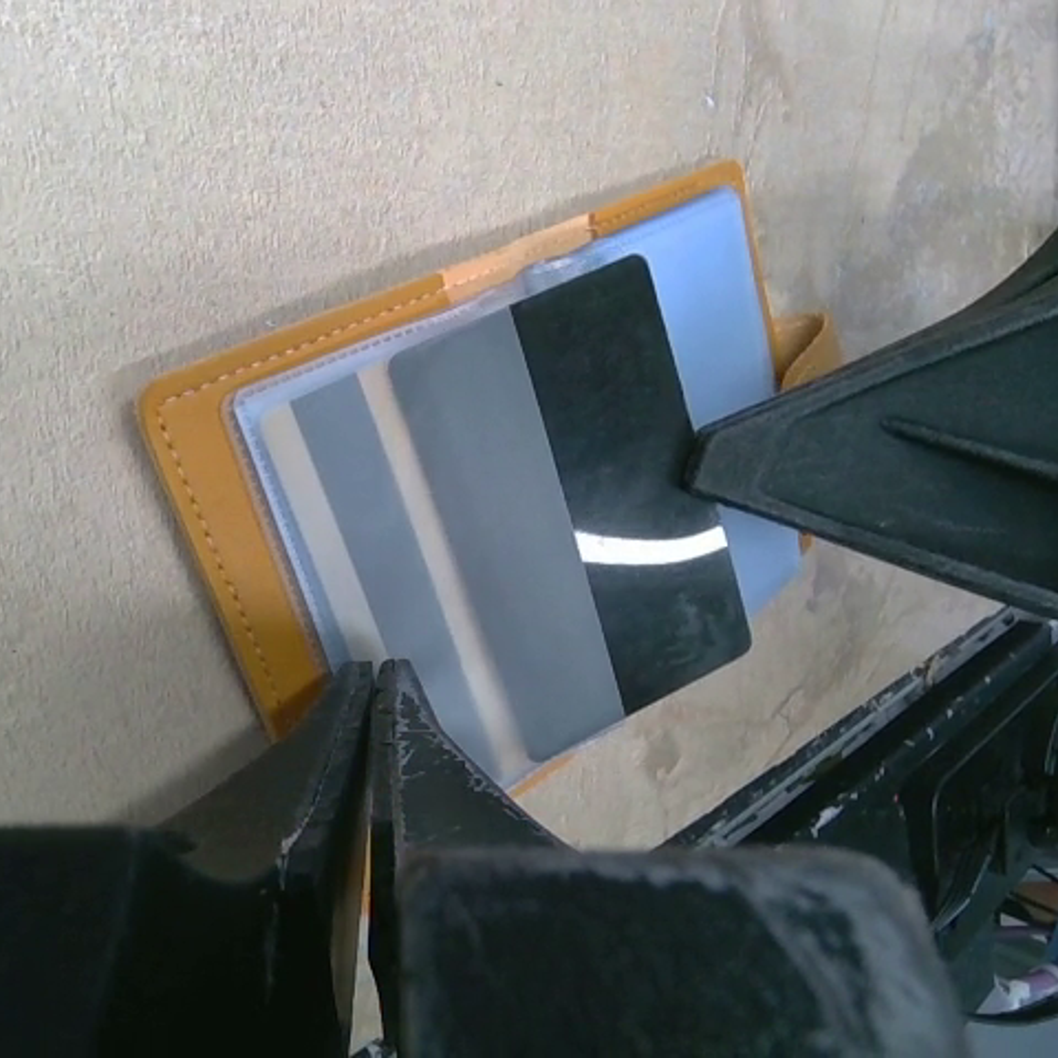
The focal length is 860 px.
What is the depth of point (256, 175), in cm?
13.8
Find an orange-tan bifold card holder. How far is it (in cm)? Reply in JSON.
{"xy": [426, 474], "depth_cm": 15.3}
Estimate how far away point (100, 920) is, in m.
0.031
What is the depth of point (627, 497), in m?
0.173
